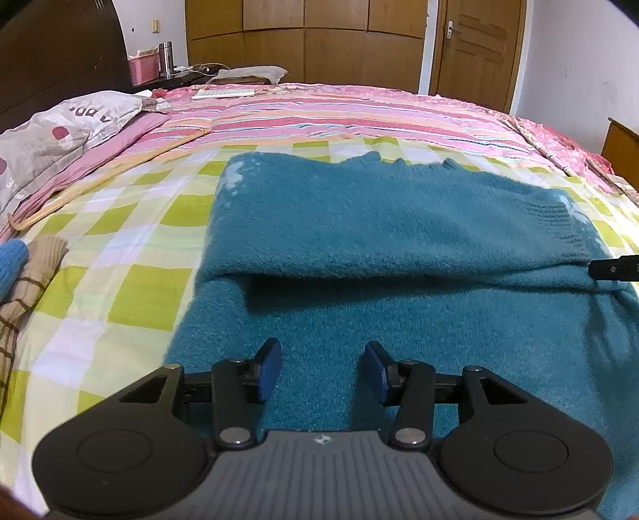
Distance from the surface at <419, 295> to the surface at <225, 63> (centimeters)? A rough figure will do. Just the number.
221
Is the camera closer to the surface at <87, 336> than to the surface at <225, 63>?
yes
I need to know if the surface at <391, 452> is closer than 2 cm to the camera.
no
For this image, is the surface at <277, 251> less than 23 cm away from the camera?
yes
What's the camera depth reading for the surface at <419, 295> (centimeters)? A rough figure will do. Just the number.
18
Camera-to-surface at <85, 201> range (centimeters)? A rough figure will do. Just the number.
31
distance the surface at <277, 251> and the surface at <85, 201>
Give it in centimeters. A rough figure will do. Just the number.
35
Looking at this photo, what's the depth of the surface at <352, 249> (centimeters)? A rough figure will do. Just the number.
18
